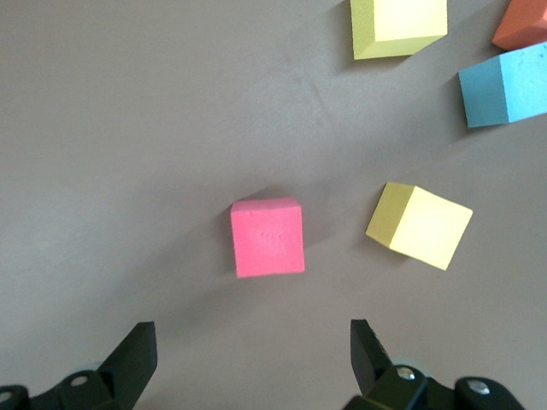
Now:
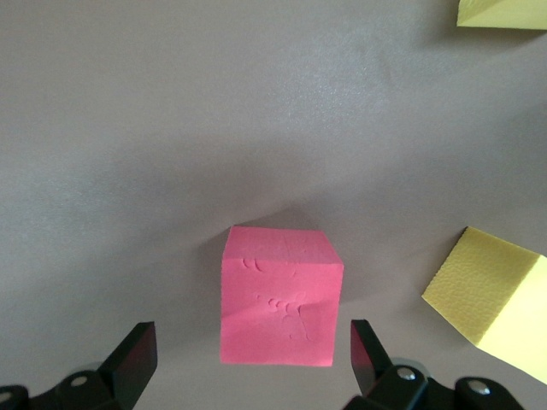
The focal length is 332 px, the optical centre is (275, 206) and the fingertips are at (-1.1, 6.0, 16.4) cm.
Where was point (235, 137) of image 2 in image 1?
[228, 145]
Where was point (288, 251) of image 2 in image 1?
[270, 205]
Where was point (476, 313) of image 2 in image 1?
[389, 230]
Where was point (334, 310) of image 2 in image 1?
[300, 234]
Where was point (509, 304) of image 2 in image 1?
[403, 219]
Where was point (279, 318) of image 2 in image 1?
[269, 243]
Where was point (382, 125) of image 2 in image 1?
[319, 124]
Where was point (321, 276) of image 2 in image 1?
[289, 214]
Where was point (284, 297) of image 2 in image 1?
[269, 231]
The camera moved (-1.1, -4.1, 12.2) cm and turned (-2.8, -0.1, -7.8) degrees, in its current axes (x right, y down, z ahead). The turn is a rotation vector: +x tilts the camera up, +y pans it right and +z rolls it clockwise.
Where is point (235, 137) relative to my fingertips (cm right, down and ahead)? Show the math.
Same point in image 1: (228, 145)
Lens distortion: small, but the shift is too small to rely on once the turn is undone
Estimated depth ≈ 21.0 cm
Right of the camera = (x - centre x) * depth / focal length = (235 - 275) * 21.0 / 332 = -2.5 cm
Down from the camera = (y - centre y) * depth / focal length = (137 - 206) * 21.0 / 332 = -4.4 cm
From the fingertips = (right, down, depth) - fingertips = (-2.5, -4.4, 21.0) - (-1.1, 6.0, 16.4) = (-1.4, -10.4, 4.6) cm
Between the fingers? no
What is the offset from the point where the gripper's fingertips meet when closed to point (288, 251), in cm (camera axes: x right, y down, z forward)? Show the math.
Same point in image 1: (270, 205)
Lens distortion: small
With the camera's turn undone = (270, 205) rotated by (2.8, 0.1, 7.8) degrees = (272, 188)
Parallax in y = 188 - 251 = -63 px
Pixels from centre = 188 - 206 = -18 px
Depth = (focal length * move down - pixels from centre * move ahead) / parallax = (332 * (-4.1) - (-18) * 12.2) / (-63) = (-1361.2 - (-219.6)) / (-63) = -1141.6 / (-63) = 18.1 cm
Right of the camera = (x - centre x) * depth / focal length = (288 - 275) * 18.1 / 332 = 0.7 cm
Down from the camera = (y - centre y) * depth / focal length = (251 - 206) * 18.1 / 332 = 2.5 cm
From the fingertips = (right, down, depth) - fingertips = (0.7, 2.5, 18.1) - (-1.1, 6.0, 16.4) = (1.8, -3.5, 1.7) cm
Between the fingers? no
